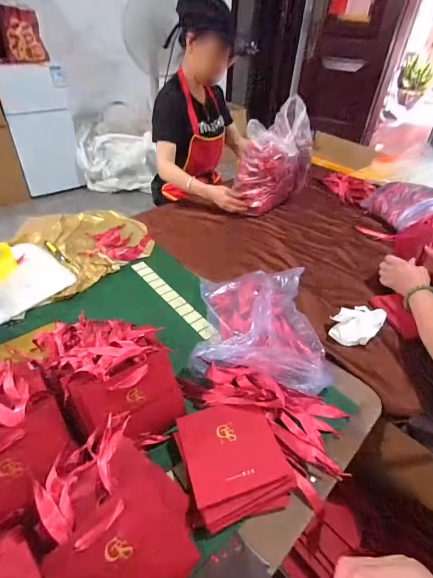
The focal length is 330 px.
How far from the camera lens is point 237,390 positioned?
0.581 metres

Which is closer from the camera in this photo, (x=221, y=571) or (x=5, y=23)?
(x=221, y=571)

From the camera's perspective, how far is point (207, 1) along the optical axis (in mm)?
1070

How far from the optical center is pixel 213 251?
125.5 centimetres

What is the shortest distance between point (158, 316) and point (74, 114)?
1.965m

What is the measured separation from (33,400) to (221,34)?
124.8 centimetres

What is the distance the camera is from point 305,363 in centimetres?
59.0

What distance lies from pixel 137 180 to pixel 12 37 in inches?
36.54

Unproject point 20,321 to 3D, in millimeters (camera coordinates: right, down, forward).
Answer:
(-430, 71, 730)

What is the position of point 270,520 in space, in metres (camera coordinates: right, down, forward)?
(0.128, 0.545, 0.782)

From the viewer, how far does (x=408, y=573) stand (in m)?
0.260

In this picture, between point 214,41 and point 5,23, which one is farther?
point 5,23

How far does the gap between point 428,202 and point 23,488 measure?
1.223 meters

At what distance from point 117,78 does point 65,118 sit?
1.397 ft

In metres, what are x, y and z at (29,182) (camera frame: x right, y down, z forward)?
(-1.152, -0.654, 2.053)

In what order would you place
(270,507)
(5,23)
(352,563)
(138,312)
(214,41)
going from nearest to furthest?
(352,563) < (270,507) < (138,312) < (214,41) < (5,23)

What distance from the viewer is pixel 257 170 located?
108.8 cm

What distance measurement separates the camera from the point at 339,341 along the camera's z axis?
734 millimetres

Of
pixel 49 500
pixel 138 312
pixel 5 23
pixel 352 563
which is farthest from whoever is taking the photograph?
pixel 5 23

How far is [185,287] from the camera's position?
871mm

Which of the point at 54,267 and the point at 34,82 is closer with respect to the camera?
the point at 54,267

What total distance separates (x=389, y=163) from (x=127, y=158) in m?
1.535

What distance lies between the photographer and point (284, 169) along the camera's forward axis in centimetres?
106.4
